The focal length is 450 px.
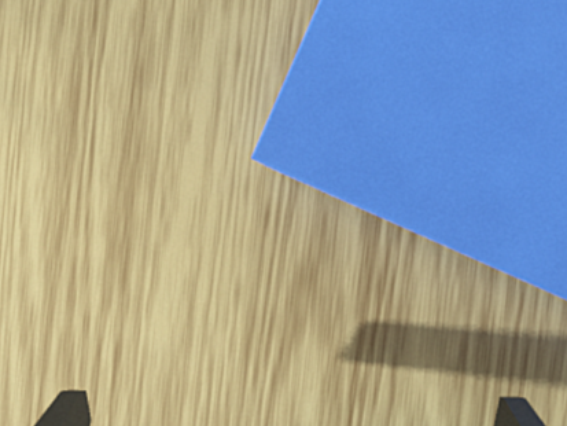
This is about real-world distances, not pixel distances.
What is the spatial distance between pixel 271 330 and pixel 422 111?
80 millimetres

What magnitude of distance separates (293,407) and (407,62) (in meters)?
0.107

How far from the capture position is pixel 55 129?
0.156m

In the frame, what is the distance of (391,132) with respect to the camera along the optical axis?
0.377 ft

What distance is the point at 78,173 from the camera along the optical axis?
0.508ft

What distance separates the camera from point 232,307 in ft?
0.480

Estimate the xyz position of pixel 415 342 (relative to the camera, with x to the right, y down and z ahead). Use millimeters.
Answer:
(40, 39, 137)

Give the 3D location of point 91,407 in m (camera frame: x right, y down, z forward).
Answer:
(-0.065, 0.065, 0.154)

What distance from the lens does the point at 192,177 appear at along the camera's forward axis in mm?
149

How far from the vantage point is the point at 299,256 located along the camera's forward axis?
14.3 centimetres

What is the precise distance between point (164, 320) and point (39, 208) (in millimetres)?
58

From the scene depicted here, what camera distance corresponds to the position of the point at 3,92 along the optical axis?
16.0cm

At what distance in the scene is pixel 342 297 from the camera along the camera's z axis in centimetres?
14.1

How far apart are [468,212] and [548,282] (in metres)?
0.025
